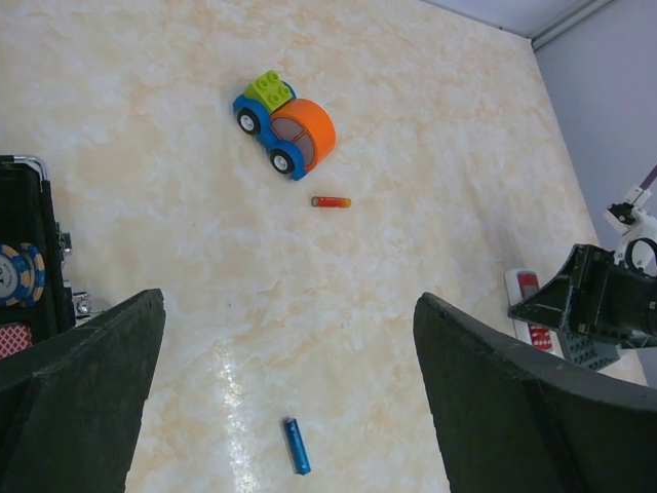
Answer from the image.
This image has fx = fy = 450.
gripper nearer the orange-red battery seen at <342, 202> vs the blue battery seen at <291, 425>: the blue battery
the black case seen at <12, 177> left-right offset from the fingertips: left: 17.1cm
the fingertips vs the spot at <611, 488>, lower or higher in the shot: higher
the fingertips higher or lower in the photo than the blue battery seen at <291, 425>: higher
